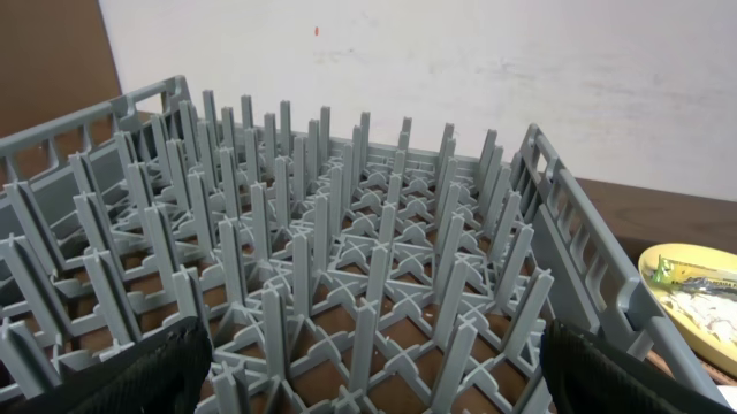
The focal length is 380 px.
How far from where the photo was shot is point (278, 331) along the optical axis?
221 mm

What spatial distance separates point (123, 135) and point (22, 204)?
15.1 centimetres

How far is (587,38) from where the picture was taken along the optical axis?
1.618ft

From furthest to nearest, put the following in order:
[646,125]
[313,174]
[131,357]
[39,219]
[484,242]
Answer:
1. [646,125]
2. [313,174]
3. [484,242]
4. [39,219]
5. [131,357]

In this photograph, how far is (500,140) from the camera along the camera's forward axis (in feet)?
1.902

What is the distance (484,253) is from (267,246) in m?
0.214

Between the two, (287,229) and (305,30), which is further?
(305,30)

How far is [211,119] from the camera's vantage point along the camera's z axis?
19.70 inches

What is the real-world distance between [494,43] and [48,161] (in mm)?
535

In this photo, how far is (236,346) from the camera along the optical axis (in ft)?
0.840

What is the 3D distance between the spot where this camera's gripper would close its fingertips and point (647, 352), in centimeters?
19.1

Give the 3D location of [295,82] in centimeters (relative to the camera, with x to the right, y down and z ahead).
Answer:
(-12.0, -19.8, 58.7)

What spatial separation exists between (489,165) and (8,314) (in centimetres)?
47.6

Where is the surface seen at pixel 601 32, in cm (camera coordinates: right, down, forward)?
(30.3, -23.1, 48.8)

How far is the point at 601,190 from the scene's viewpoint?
561mm

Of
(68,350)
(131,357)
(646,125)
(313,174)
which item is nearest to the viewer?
(131,357)

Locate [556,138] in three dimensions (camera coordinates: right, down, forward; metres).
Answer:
(0.280, -0.105, 0.563)

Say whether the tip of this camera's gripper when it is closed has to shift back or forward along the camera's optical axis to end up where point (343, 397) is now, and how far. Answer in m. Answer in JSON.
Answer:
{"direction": "forward", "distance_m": 0.141}

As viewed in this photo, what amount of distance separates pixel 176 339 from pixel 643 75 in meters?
0.626

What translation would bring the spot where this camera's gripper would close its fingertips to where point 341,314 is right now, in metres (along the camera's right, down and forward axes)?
(-0.023, 0.052, 0.206)

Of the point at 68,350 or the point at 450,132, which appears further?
the point at 450,132

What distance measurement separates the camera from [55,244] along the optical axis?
0.978ft

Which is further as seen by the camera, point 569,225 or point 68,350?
point 569,225

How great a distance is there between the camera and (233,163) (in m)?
0.359

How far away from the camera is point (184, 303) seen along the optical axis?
0.223 metres

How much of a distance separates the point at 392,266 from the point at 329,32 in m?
0.371

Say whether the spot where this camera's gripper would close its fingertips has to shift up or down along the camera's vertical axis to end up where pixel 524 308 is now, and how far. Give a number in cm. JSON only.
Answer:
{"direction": "down", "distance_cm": 3.6}
